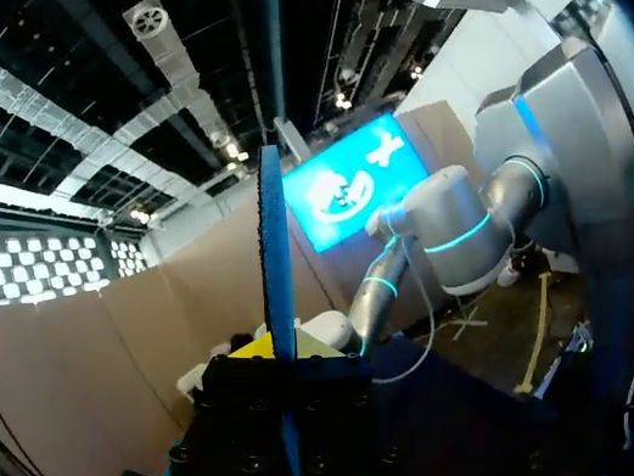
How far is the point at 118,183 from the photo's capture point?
485.1 cm

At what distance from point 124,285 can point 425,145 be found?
327.8 cm

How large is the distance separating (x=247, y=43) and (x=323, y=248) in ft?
14.910

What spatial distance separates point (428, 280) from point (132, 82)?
5.518 m

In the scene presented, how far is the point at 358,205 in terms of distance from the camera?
1880 millimetres

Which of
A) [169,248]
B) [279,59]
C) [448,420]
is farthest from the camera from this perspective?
[169,248]

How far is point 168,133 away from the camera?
476.8 cm

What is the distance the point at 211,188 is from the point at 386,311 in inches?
295.00

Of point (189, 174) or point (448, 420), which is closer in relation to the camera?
point (448, 420)

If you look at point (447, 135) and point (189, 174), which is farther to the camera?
point (189, 174)

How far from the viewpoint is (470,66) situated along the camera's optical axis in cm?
193.2

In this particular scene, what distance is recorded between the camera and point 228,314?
2.367 metres

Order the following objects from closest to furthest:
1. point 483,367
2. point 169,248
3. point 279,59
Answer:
1. point 483,367
2. point 279,59
3. point 169,248

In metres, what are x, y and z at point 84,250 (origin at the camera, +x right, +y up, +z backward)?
(-6.125, -0.382, -4.763)

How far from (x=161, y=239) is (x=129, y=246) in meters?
1.078

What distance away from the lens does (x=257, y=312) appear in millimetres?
2343

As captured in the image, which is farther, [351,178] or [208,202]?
[208,202]

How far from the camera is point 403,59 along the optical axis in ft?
16.718

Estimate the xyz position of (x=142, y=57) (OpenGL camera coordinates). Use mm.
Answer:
(-2945, 3183, -2889)

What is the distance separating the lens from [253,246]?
2333mm

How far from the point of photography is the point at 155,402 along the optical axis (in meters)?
1.670

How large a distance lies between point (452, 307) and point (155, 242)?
7.942 m

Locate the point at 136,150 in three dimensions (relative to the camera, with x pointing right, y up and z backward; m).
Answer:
(-3.550, 1.757, -3.997)
